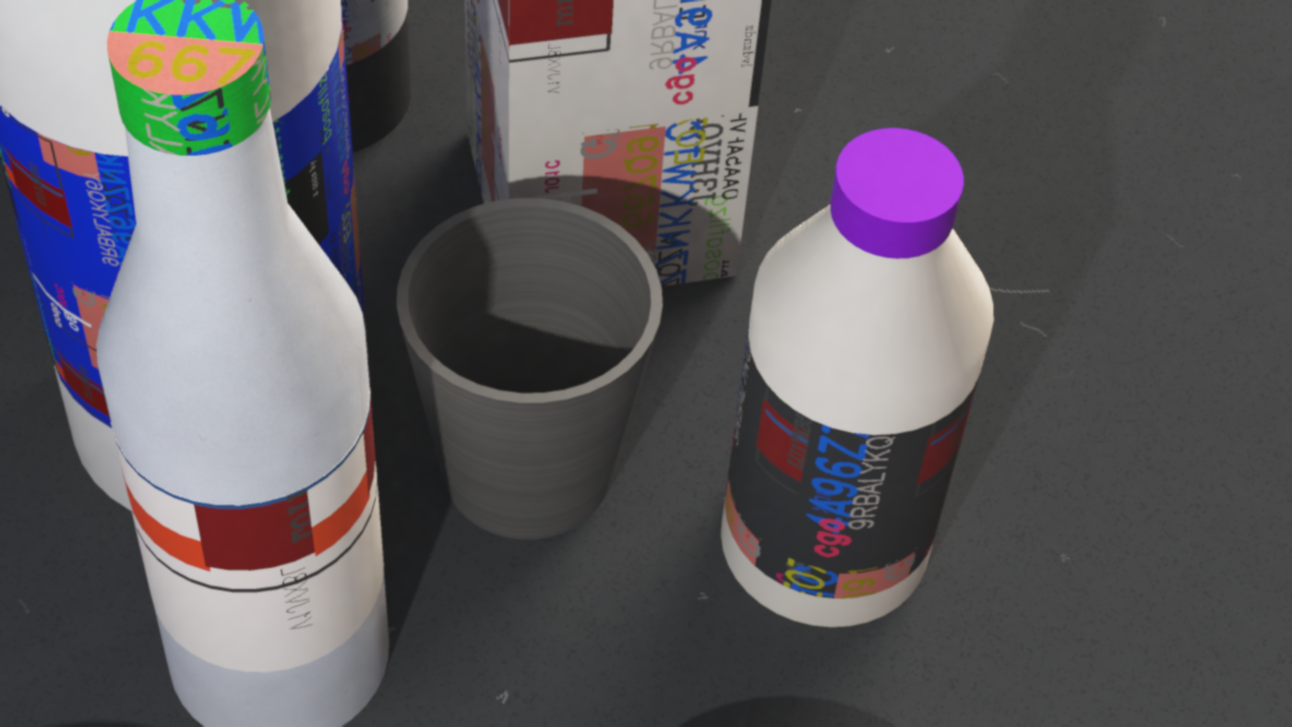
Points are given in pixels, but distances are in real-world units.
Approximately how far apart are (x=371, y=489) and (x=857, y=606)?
152 mm

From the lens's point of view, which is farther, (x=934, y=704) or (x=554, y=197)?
(x=554, y=197)

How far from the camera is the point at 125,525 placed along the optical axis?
2.091 feet

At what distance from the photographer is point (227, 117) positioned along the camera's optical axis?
43.3cm

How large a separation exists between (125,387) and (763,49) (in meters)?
0.222

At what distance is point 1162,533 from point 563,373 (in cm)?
18.1

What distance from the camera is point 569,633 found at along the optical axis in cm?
62.3

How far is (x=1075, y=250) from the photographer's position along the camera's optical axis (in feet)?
2.362

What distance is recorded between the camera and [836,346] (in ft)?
1.775

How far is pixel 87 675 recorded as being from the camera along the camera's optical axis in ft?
1.992

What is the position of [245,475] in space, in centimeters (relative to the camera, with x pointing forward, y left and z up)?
(49.8, 8.9, -2.5)

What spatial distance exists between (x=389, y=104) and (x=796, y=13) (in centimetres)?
15.1

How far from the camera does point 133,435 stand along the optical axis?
19.60 inches

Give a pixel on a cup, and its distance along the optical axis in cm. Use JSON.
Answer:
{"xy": [528, 333], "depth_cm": 64.7}

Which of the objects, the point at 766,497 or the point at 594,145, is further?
the point at 594,145

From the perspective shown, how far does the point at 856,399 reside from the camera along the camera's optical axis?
546 millimetres

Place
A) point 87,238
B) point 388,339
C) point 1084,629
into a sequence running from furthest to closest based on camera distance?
1. point 388,339
2. point 1084,629
3. point 87,238

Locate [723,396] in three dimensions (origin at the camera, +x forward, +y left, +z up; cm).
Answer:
(67.7, -2.4, -1.0)
